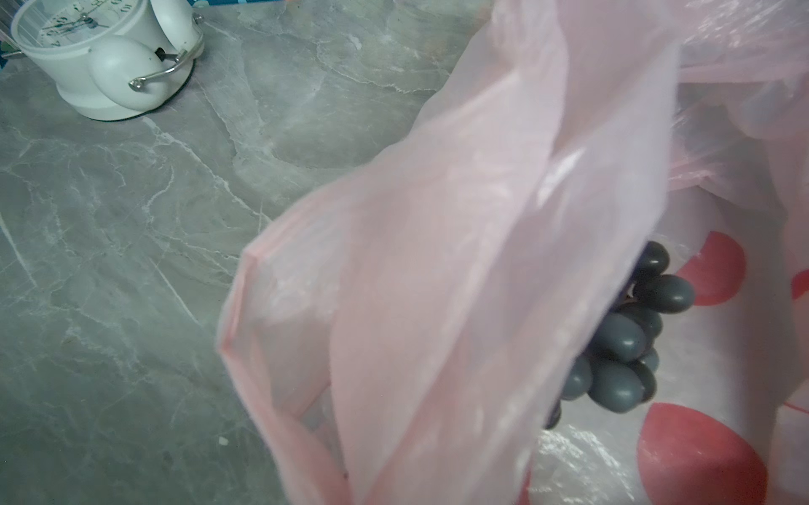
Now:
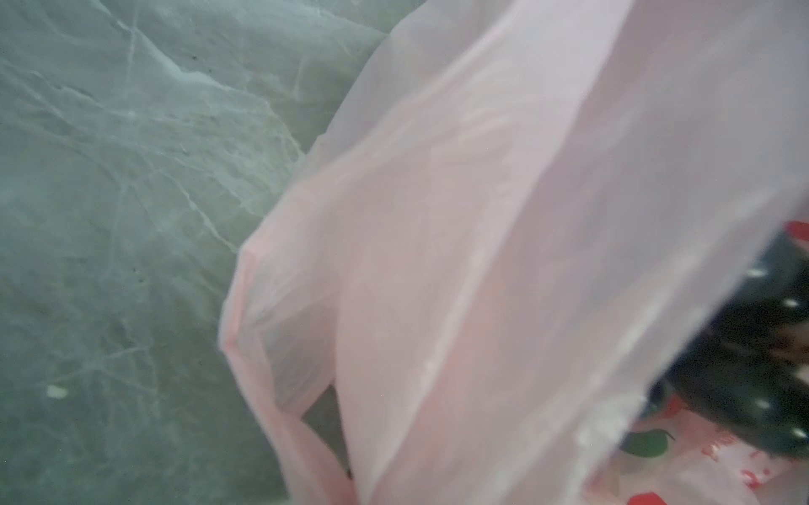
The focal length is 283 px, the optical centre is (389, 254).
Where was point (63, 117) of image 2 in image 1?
[228, 273]
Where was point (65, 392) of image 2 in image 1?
[227, 441]
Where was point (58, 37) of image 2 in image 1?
[227, 229]
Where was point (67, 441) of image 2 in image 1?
[227, 474]
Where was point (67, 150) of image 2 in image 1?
[230, 291]
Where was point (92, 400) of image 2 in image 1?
[240, 447]
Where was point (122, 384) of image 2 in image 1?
[255, 437]
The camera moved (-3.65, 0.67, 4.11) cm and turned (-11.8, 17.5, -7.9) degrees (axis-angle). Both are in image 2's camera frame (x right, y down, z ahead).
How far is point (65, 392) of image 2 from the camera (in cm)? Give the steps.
Same point in image 1: (227, 441)
Lens distortion: small, but non-square pixels can throw off triangulation
Depth ~ 9.6 cm
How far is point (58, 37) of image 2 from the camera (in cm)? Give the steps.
Same point in image 1: (227, 229)
Lens distortion: small, but non-square pixels can throw off triangulation
Depth ~ 11.4 cm
